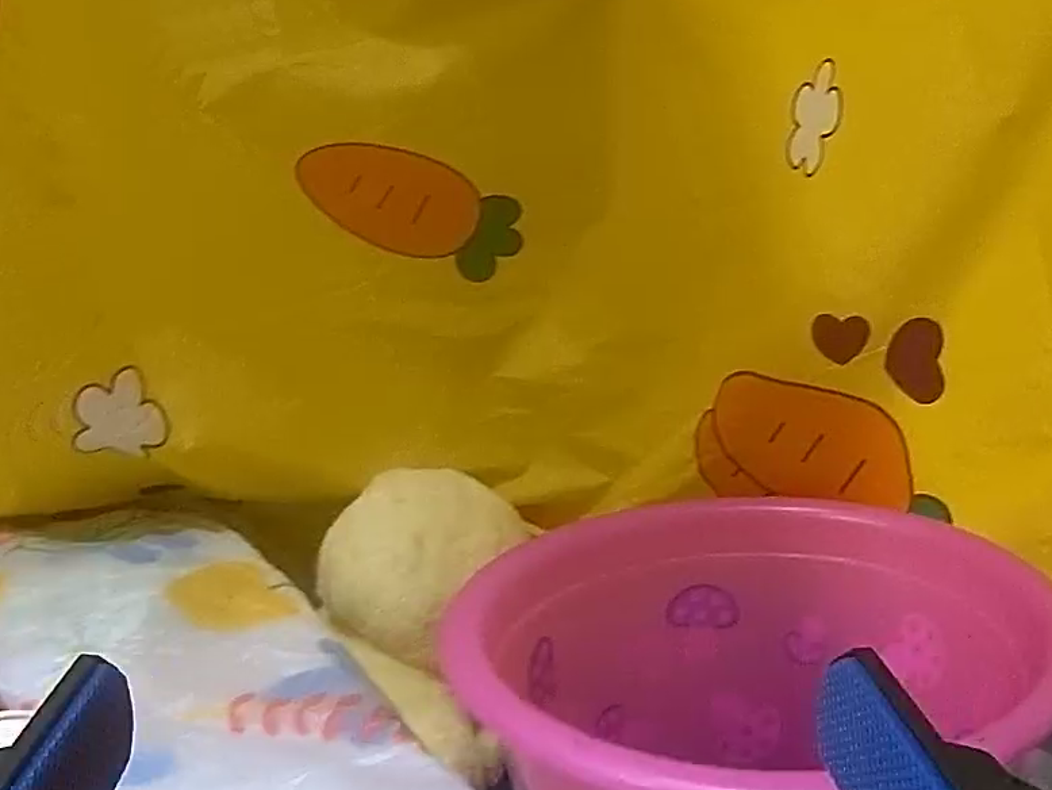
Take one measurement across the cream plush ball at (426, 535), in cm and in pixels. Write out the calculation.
Real span ≈ 12.5 cm
Opposite edges: (359, 634), (467, 476)
Span in the image = sqrt((467 - 359)^2 + (634 - 476)^2) = 191 px
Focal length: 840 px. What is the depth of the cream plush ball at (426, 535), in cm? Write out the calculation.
Distance from the camera = focal length * real span / span in the image = 840 * 12.5 / 191 = 55.0 cm
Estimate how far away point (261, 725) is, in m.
0.36
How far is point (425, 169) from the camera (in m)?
0.59
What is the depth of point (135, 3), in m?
0.49
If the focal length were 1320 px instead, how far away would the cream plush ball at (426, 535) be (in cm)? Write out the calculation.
Distance from the camera = focal length * real span / span in the image = 1320 * 12.5 / 191 = 86.4 cm
